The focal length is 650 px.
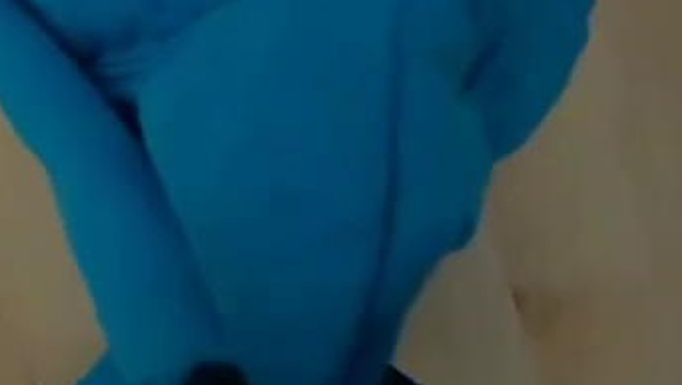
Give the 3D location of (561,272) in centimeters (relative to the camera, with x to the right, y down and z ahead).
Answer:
(7.0, 2.6, 22.2)

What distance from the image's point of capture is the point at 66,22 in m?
0.157

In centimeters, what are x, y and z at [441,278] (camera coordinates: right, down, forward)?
(3.2, 2.8, 21.7)

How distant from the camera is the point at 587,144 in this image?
0.227 m

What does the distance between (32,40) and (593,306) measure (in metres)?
0.188

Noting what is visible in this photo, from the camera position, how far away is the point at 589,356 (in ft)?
0.722

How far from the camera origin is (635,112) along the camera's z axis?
230 mm

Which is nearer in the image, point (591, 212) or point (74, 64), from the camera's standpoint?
point (74, 64)

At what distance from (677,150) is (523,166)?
5.1 centimetres

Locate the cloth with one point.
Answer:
[296,146]

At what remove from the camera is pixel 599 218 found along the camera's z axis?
225mm

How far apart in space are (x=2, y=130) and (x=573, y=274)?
19.4 cm

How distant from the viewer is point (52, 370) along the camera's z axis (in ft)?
0.649

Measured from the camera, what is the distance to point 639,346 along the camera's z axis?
222mm

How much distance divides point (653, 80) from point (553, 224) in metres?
0.058

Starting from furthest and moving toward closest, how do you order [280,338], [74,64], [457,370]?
[457,370], [74,64], [280,338]

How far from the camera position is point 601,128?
0.228 m
